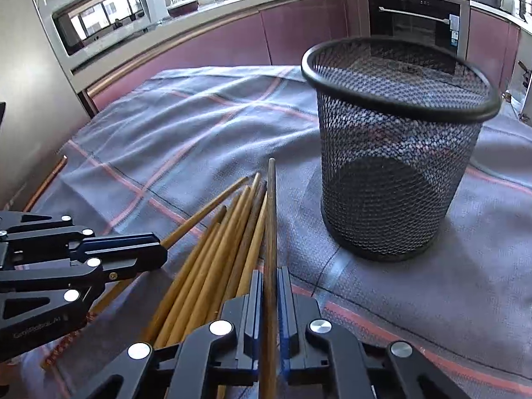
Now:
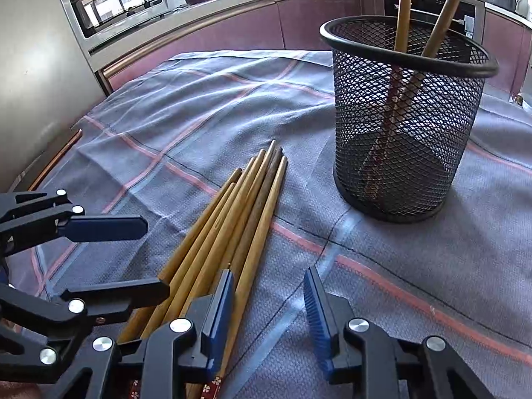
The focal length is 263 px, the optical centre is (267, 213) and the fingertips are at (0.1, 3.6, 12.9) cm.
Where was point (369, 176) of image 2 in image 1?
[358, 213]
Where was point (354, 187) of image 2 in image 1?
[342, 226]
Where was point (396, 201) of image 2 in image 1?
[386, 240]
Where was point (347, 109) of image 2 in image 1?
[333, 141]
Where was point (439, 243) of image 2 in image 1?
[431, 282]
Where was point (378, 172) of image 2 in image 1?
[367, 208]
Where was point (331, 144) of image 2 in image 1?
[318, 175]
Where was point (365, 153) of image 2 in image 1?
[353, 187]
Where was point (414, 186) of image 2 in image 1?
[405, 222]
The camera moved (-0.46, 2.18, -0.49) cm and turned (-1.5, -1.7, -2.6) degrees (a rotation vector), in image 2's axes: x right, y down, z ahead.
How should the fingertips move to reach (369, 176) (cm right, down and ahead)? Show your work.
Same point in image 1: (358, 213)
Lens distortion: too large to triangulate
Depth ≈ 13.2 cm
Right of the camera ≈ 5.5 cm
Down from the camera ≈ -2.0 cm
Offset = (right, down, depth) - fingertips = (5.5, -2.0, 13.2) - (0.1, 3.6, 12.9) = (5.4, -5.6, 0.3) cm
Would closing now pinch that exact spot? no
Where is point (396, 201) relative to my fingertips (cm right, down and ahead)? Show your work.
Same point in image 1: (386, 240)
Lens distortion: too large to triangulate
Depth ≈ 13.2 cm
Right of the camera ≈ 7.1 cm
Down from the camera ≈ -0.6 cm
Offset = (right, down, depth) - fingertips = (7.1, -0.6, 13.2) - (0.1, 3.6, 12.9) = (7.0, -4.2, 0.3) cm
Would closing now pinch that exact spot? no
